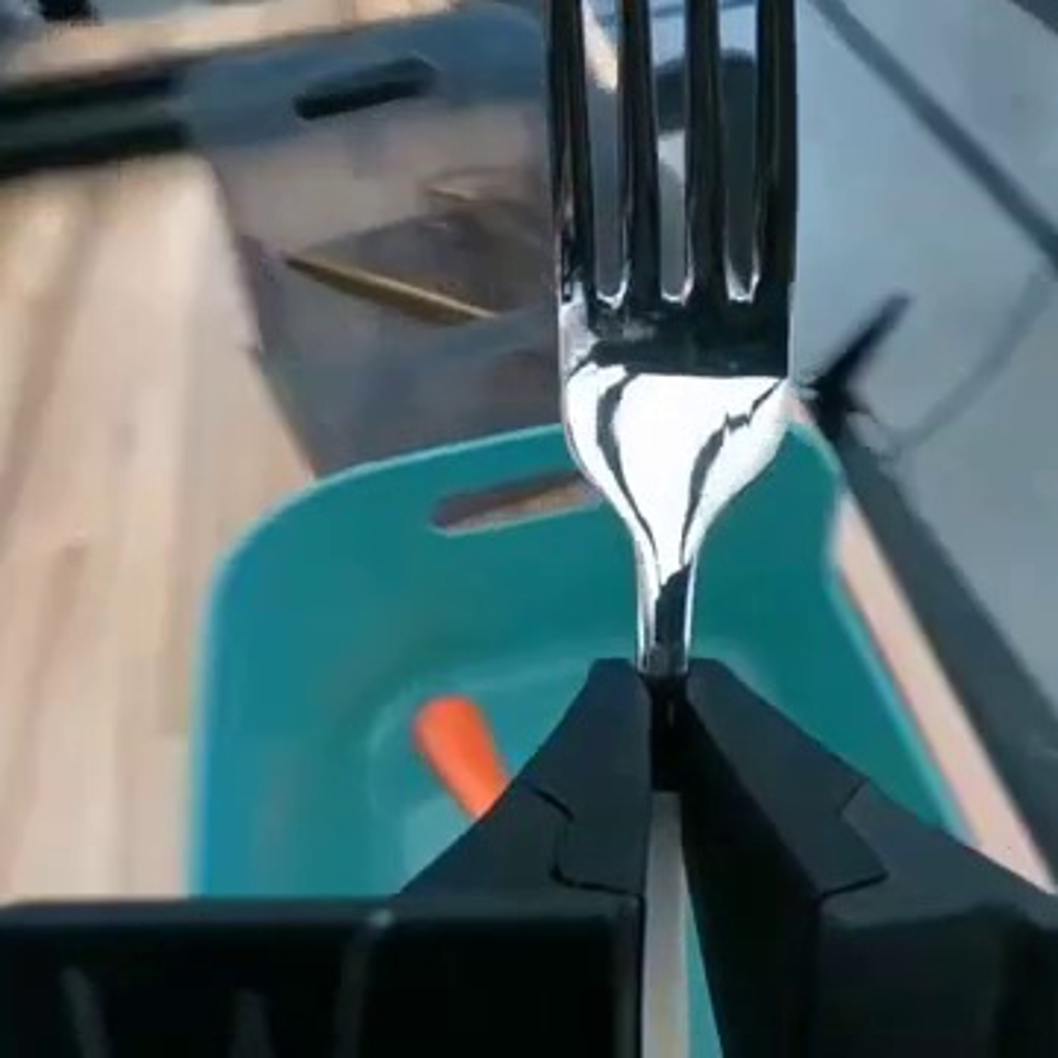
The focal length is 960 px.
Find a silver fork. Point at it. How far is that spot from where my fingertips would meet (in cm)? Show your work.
Where the fingertips would meet: pixel (673, 696), depth ≈ 10.9 cm
Silver fork: pixel (677, 354), depth ≈ 10.0 cm
Forward = object depth − fingertip depth = 10.0 − 10.9 = -0.9 cm
Right of the fingertips ≈ 0.0 cm
Down from the fingertips ≈ -3.7 cm
Total distance = √(forward² + right² + down²) = √((-0.9)² + 0.0² + (-3.7)²) = 3.8 cm
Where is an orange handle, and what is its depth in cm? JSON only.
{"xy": [454, 730], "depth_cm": 26.0}
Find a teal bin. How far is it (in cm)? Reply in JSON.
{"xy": [383, 612], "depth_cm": 24.9}
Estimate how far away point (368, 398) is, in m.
0.260
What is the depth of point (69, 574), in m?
0.315
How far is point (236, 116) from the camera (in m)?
0.367
